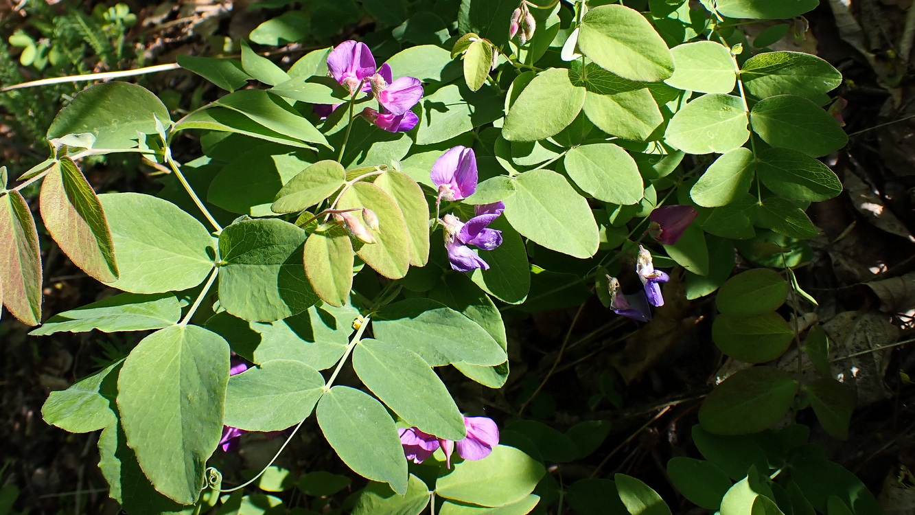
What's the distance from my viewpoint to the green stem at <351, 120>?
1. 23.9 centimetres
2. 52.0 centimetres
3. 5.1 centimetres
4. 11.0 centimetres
1
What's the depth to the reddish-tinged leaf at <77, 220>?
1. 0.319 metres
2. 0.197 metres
2
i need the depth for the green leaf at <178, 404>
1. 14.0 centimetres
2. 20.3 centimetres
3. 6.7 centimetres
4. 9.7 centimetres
2
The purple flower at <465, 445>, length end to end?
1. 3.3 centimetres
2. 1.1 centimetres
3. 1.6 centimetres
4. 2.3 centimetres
1
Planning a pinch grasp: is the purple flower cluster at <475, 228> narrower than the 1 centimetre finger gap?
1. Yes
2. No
2
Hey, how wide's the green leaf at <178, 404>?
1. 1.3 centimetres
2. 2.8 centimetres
2
